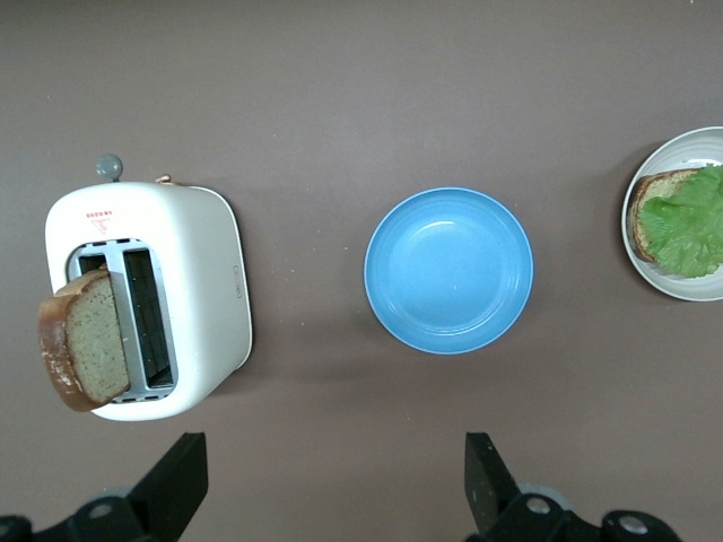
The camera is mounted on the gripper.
Would a person facing the camera need to reach to their right to get the toaster?
yes
Is the claim 'the toaster is not on the right side of the photo' correct?
yes
